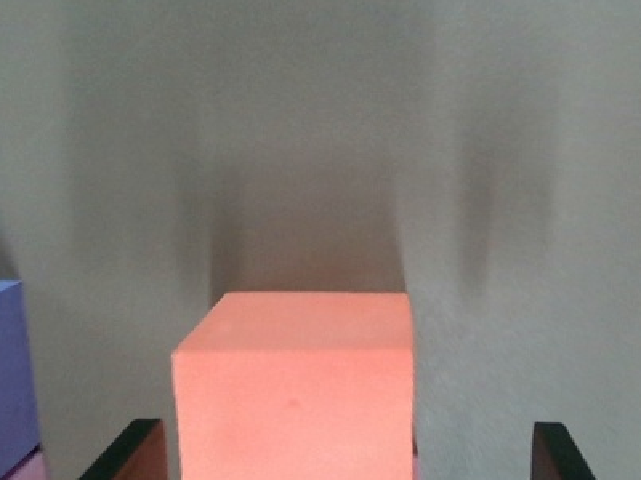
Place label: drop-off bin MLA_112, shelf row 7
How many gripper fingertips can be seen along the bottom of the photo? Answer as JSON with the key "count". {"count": 2}
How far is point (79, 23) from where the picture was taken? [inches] 8.1 inches
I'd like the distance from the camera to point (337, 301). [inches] 7.7 inches
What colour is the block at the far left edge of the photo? Bluish purple
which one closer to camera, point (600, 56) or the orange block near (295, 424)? the orange block near (295, 424)
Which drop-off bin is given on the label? MLA_112
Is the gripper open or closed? Open
